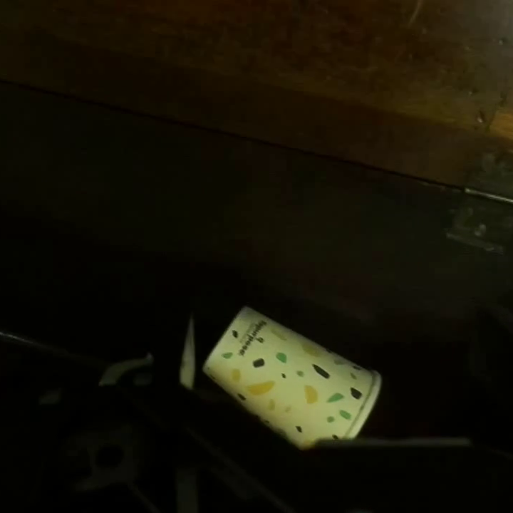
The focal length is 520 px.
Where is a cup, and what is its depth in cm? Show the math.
Pixel: (293, 380)
Edge pixels: (214, 346), (365, 423)
Span in pixels = sqrt((365 - 214)^2 + (423 - 346)^2) = 169 px
Real span: about 11.2 cm
Distance from the camera = focal length * real span / span in pixels = 520 * 11.2 / 169 = 34.5 cm
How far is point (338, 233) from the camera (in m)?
0.382
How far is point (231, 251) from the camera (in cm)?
40.5
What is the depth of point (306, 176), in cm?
37.0
